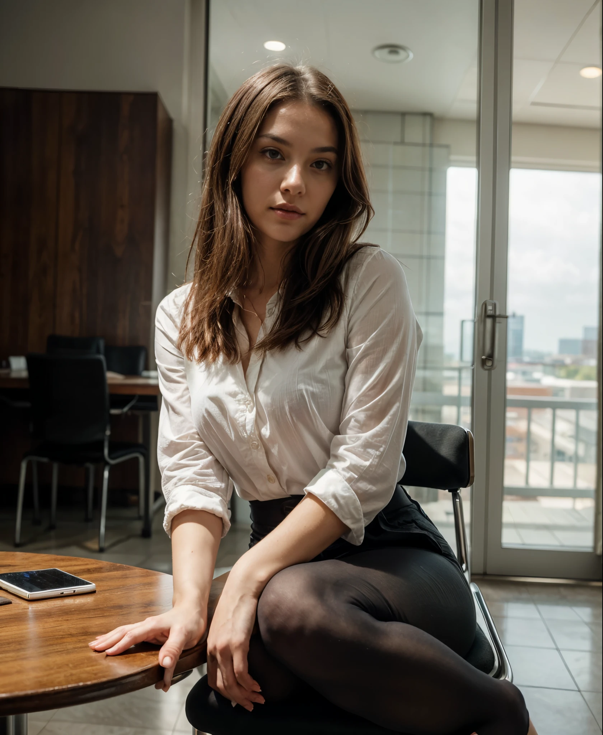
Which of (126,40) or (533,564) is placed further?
(126,40)

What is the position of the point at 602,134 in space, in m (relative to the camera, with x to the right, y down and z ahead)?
(1.34, -1.03, 2.95)

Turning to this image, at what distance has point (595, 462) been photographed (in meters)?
3.03

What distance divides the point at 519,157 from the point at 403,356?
2.30 m

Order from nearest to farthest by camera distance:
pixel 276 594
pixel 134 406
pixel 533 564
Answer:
pixel 276 594, pixel 533 564, pixel 134 406

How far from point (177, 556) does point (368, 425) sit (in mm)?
341

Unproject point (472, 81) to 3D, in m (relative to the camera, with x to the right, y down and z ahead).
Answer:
(0.76, -1.28, 2.96)

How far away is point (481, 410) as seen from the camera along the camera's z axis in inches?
116

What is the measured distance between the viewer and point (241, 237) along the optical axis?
116 centimetres

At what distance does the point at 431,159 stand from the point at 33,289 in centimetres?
267

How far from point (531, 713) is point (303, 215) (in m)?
1.49

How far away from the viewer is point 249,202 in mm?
1158

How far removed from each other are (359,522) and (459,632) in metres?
0.20

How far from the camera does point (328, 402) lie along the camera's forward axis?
106 cm

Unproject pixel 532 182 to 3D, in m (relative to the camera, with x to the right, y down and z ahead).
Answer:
(1.04, -0.84, 3.00)

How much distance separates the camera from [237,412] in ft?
3.48

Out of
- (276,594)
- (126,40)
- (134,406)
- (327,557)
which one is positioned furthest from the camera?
(126,40)

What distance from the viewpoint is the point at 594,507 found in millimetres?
3014

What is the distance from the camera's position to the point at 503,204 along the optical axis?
2934 millimetres

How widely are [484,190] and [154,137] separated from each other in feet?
7.16

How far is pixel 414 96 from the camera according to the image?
299 cm

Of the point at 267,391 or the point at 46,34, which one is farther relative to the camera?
the point at 46,34

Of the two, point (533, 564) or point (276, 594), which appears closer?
point (276, 594)
